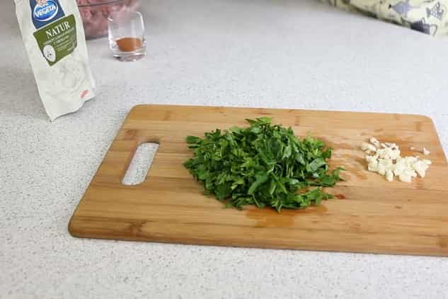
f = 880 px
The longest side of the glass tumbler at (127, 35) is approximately 71 mm.
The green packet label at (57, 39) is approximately 62 mm in width.
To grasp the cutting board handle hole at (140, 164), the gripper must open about 22 mm.
